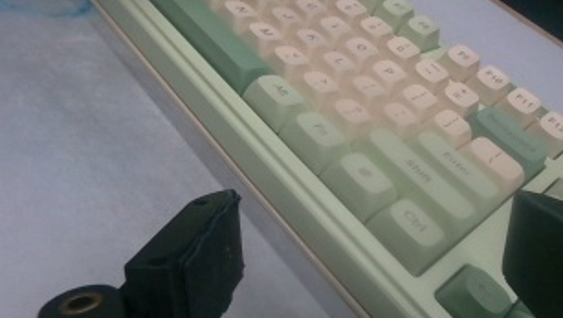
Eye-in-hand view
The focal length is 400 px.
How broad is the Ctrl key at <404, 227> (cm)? Approximately 2.1 centimetres
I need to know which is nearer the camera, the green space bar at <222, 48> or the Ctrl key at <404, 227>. The Ctrl key
